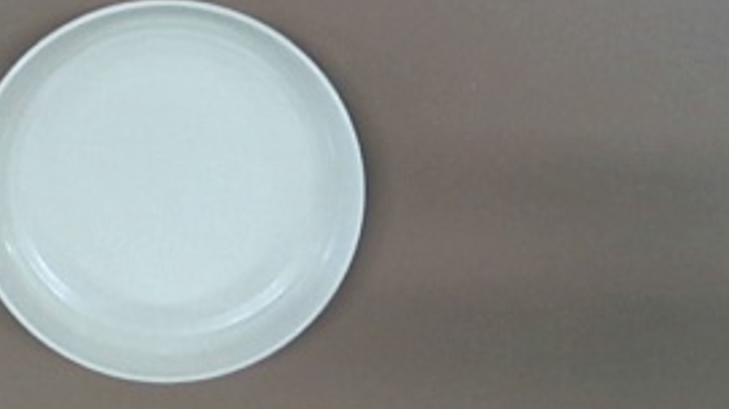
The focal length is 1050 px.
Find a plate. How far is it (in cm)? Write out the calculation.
Location: (168, 200)
Edges: (165, 1), (165, 380)
Size in pixels = 380 - 1 = 379 px
True size ≈ 19.9 cm
Distance from the camera = focal length × true size / size in pixels = 1050 × 19.9 / 379 = 55.1 cm
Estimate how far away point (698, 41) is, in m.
0.538
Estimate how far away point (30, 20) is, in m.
0.525
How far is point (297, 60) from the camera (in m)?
0.514
